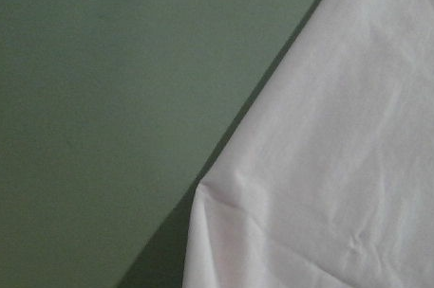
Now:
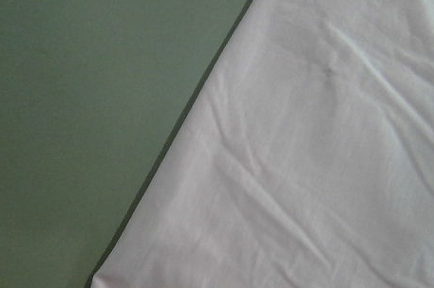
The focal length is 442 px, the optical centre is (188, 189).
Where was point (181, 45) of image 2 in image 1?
out of view
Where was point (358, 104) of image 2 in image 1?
out of view
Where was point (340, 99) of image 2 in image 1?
out of view
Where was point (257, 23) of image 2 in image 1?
out of view
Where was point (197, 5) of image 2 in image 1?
out of view
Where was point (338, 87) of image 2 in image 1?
out of view
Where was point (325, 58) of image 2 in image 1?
out of view
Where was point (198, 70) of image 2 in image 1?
out of view
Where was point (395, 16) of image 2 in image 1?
out of view
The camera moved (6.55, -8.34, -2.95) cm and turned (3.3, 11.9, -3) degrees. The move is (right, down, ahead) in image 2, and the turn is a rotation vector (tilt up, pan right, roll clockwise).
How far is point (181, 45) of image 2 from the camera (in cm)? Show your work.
Match in image 1: out of view, so can't triangulate
Estimated depth ≈ 30.2 cm
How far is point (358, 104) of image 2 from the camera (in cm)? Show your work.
Match in image 1: out of view, so can't triangulate
Estimated depth ≈ 33.8 cm
